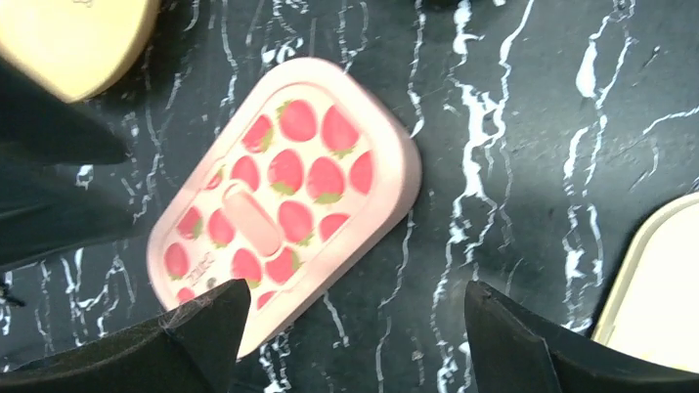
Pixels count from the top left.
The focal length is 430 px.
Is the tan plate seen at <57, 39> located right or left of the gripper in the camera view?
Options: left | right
left

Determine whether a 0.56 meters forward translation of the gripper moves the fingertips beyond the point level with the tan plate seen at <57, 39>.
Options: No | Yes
Yes

